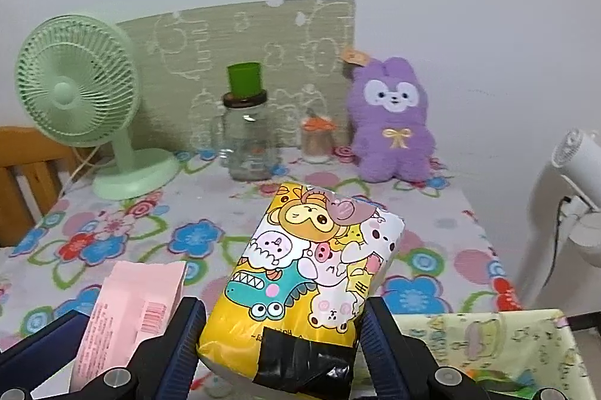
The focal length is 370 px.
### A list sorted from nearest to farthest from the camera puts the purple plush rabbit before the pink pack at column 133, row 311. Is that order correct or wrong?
wrong

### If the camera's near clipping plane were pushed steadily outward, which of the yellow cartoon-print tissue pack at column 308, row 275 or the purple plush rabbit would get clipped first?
the yellow cartoon-print tissue pack

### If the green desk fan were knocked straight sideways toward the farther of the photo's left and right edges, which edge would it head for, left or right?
right

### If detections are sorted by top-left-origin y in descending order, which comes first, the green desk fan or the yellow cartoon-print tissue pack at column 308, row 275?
the yellow cartoon-print tissue pack

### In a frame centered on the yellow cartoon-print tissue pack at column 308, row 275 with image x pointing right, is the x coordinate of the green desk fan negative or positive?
negative

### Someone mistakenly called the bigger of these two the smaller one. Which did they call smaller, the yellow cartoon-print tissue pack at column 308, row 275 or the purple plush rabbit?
the purple plush rabbit

